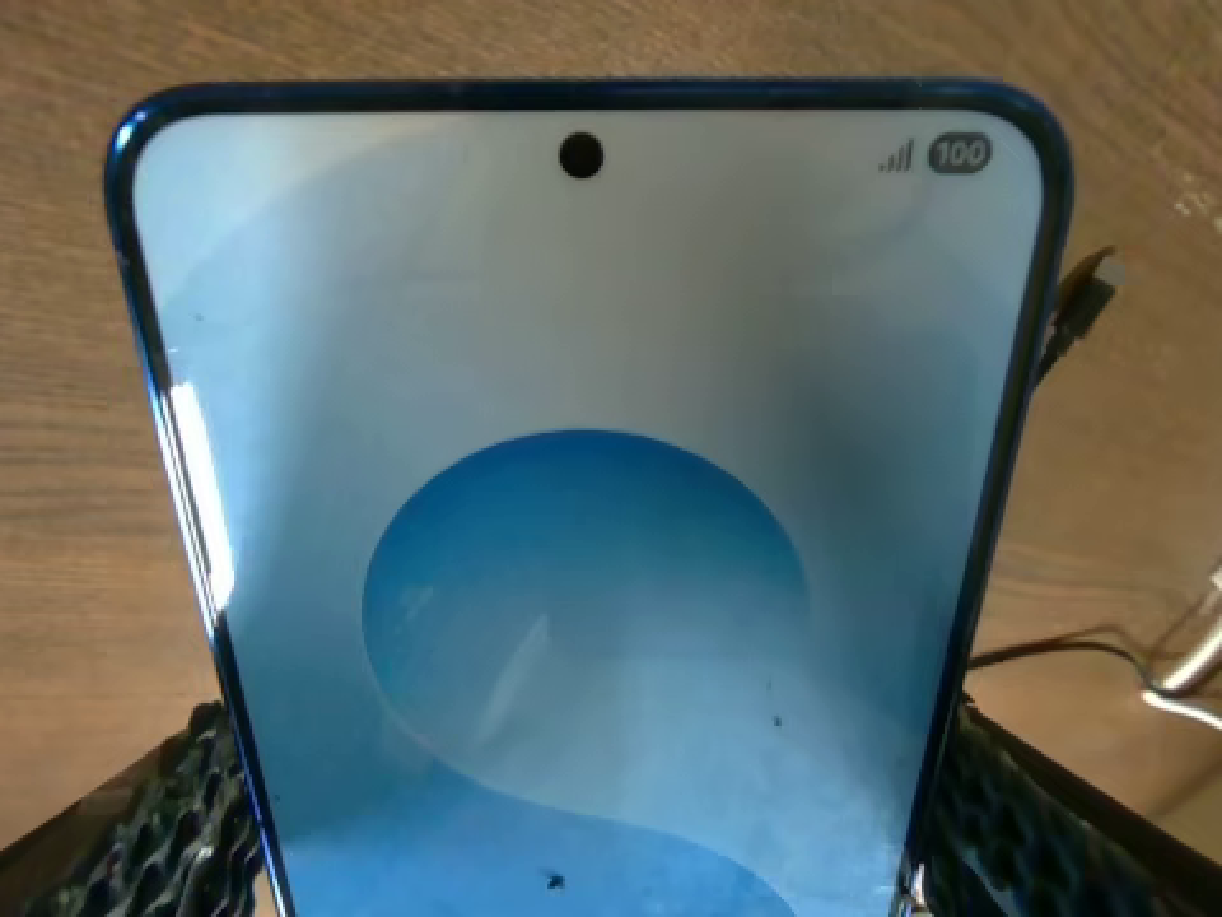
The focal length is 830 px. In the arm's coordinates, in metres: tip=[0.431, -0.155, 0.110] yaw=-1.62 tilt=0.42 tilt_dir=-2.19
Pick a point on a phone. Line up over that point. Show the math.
Phone: at (591, 334)
Going straight down, the gripper lands at: (589, 752)
Gap right in the picture ≈ 0.002 m
Gap up in the picture ≈ 0.051 m
Picture right, in the arm's axes = (cos(yaw), sin(yaw)) = (cos(-1.62), sin(-1.62)) = (-0.049, -0.999)
Picture up, in the arm's axes = (-sin(yaw), cos(yaw)) = (0.999, -0.049)
Move = gap right × picture right + gap up × picture up = 0.002 × (-0.049, -0.999) + 0.051 × (0.999, -0.049) = (0.051, -0.004) m
Goal = tip + move = (0.431, -0.155) + (0.051, -0.004) = (0.482, -0.159) m
Length of the move = √(0.051² + (-0.004)²) = 0.051 m
Lined up before the move (within 0.02 m)? 0.051 ≥ 0.02, so no
